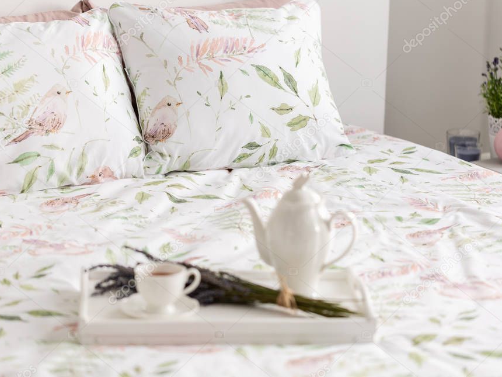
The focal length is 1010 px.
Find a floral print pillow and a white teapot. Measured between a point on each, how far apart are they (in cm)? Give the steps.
Floral print pillow: pixel (228, 85), depth ≈ 261.4 cm
White teapot: pixel (297, 237), depth ≈ 170.0 cm
Difference across the image ≈ 36.9 cm
Depth difference = 261.4 - 170.0 = 91.4 cm
Total distance = √(difference across the image² + depth difference²) = √(36.9² + 91.4²) = 98.6 cm
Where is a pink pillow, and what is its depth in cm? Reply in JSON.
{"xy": [256, 2], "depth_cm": 308.6}
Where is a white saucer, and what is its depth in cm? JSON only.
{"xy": [141, 312], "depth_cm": 165.8}
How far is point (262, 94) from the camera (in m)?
2.637
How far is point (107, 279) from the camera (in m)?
1.752
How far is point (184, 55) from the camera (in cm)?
262.3
